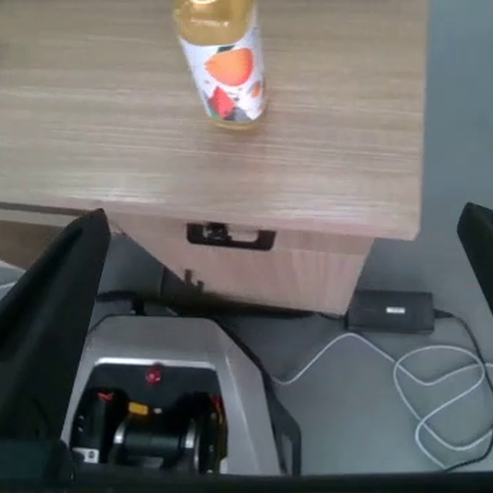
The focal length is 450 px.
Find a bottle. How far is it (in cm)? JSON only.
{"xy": [218, 29], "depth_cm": 34.1}
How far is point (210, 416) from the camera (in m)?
0.930
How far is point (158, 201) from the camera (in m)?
0.455
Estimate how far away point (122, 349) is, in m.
0.913
